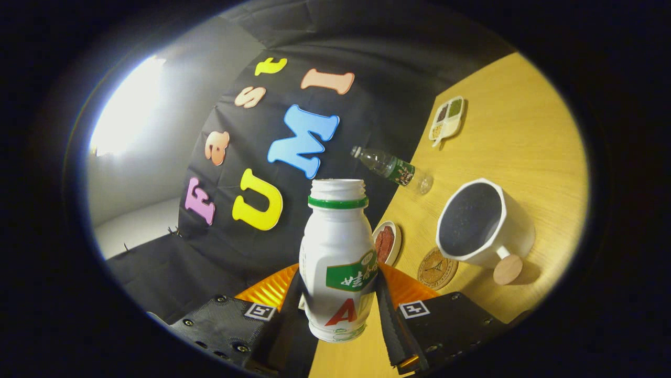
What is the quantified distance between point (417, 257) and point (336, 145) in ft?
2.090

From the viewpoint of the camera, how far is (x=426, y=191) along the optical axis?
1.201 feet

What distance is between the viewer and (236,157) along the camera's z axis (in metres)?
0.844

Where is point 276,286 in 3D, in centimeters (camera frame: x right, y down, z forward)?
(-4.2, 6.9, 9.3)

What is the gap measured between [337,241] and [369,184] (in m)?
0.681

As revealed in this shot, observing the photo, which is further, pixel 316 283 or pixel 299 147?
pixel 299 147

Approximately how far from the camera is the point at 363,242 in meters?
0.101

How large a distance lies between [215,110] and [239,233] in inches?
40.88

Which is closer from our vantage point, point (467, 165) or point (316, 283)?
point (316, 283)

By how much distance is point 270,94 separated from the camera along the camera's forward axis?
0.776m

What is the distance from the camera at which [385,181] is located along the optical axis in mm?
749

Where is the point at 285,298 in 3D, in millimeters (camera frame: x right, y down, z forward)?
(-33, 71, 81)

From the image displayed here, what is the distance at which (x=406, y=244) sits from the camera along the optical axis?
0.351 m

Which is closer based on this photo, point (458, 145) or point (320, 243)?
point (320, 243)

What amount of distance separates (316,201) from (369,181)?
0.678 metres

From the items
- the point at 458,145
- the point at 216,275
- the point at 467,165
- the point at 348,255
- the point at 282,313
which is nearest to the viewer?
the point at 282,313

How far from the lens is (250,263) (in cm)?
87.3

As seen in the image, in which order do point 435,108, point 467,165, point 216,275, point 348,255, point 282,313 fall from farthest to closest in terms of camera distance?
point 216,275 > point 435,108 > point 467,165 > point 348,255 > point 282,313

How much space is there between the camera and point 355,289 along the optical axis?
3.82 inches

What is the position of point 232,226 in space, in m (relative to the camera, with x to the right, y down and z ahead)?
(-0.649, 0.208, 0.874)

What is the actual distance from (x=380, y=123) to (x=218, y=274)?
4.563 ft

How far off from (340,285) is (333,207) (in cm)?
5.7

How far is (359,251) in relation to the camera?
0.098 meters
